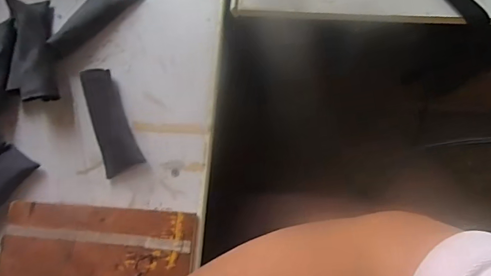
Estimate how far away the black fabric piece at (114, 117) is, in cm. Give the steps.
Opposite edges: (86, 70), (126, 171)
True size ≈ 11.0 cm
Size in the image = √((126 - 86)² + (171 - 70)²) = 109 px
Focal length ≈ 370 px
Distance = focal length · true size / size in the image = 370 · 11.0 / 109 = 37.3 cm
